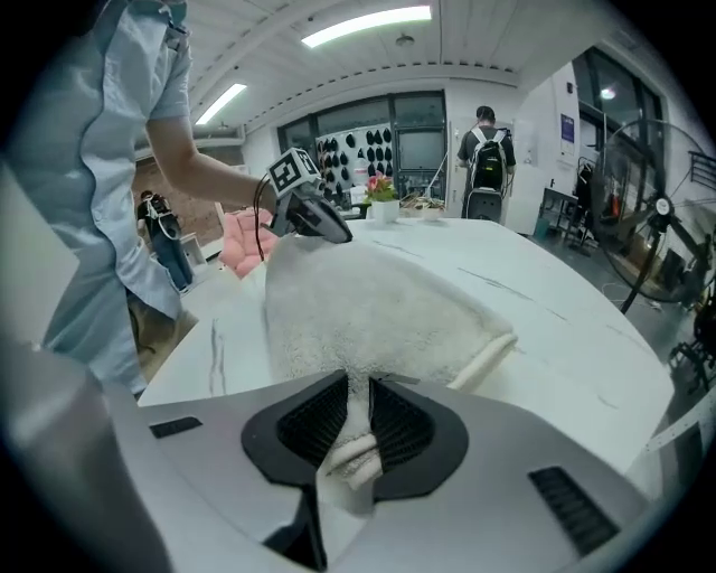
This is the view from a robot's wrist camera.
larger camera distance pixel (463, 176) or pixel (382, 146):
Pixel (382, 146).
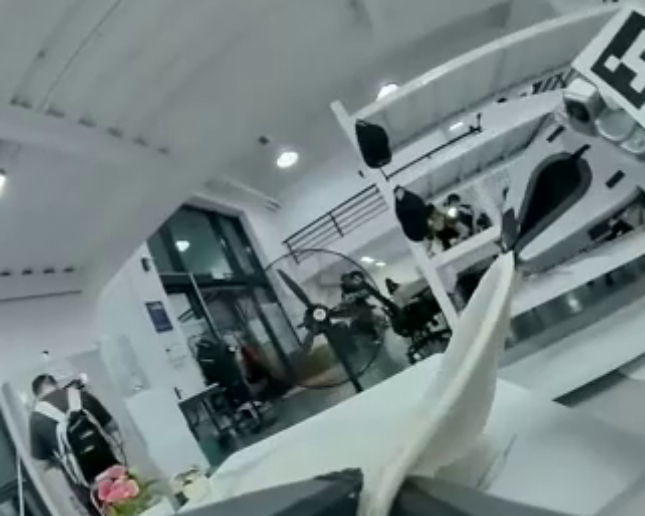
larger camera distance pixel (209, 171) or pixel (226, 444):
Pixel (226, 444).
